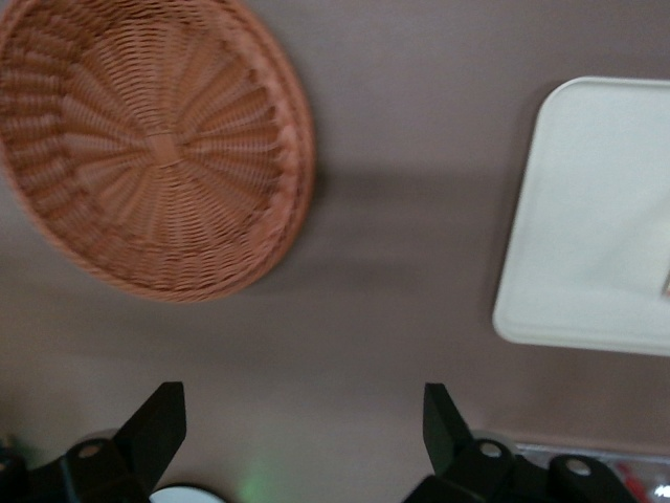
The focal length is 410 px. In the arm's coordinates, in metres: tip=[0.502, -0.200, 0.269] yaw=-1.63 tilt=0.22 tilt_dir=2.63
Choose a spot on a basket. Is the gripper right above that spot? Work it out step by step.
Basket: pixel (157, 135)
Where the gripper would land: (349, 215)
Gap right in the picture ≈ -0.180 m
Gap up in the picture ≈ 0.081 m
Picture right, in the arm's axes = (cos(yaw), sin(yaw)) = (cos(-1.63), sin(-1.63)) = (-0.059, -0.998)
Picture up, in the arm's axes = (-sin(yaw), cos(yaw)) = (0.998, -0.059)
Move = gap right × picture right + gap up × picture up = -0.180 × (-0.059, -0.998) + 0.081 × (0.998, -0.059) = (0.091, 0.175) m
Target = tip + move = (0.502, -0.200) + (0.091, 0.175) = (0.593, -0.025) m
Length of the move = √(0.091² + 0.175²) = 0.197 m
Lined up (within 0.02 m)? 0.197 ≥ 0.02, so no
